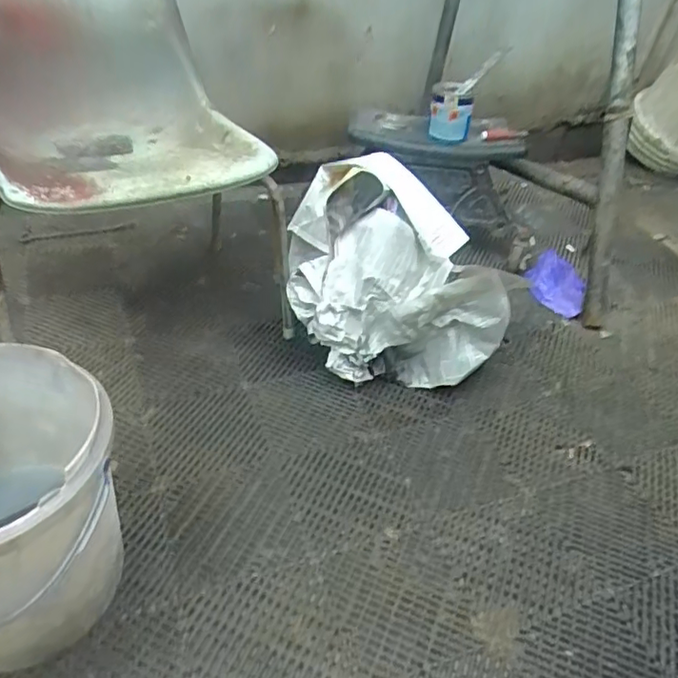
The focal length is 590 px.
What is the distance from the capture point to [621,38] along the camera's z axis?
115.9cm

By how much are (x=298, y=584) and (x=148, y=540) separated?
243 millimetres

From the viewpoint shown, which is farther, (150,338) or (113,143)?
(150,338)

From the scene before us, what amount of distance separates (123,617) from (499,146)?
1217mm

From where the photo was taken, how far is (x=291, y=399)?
115.8cm

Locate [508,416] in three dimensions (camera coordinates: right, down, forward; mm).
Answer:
(339, 155, 1174)

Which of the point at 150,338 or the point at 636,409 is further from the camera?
the point at 150,338

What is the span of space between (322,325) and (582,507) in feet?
1.822

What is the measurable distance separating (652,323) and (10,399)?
1379 mm

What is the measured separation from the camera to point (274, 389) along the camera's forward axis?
1.170 m

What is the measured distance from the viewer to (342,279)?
1.072 m

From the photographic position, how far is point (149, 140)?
1149mm

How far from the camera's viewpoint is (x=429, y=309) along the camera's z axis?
3.401 feet

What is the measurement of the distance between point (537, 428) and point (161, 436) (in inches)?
28.17

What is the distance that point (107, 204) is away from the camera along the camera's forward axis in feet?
2.901

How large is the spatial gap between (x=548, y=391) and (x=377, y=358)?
37.8 centimetres

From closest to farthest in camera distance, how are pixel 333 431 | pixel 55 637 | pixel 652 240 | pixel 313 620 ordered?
pixel 55 637 < pixel 313 620 < pixel 333 431 < pixel 652 240

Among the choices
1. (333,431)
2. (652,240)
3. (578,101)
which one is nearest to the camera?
(333,431)

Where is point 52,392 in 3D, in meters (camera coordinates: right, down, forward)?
(-0.378, 0.071, 0.779)

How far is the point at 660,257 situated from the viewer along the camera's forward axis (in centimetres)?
175.0

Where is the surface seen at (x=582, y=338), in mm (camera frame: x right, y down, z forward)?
(572, -1, 1387)

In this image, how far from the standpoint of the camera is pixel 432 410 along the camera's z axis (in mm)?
1169

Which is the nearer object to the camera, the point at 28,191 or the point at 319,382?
the point at 28,191
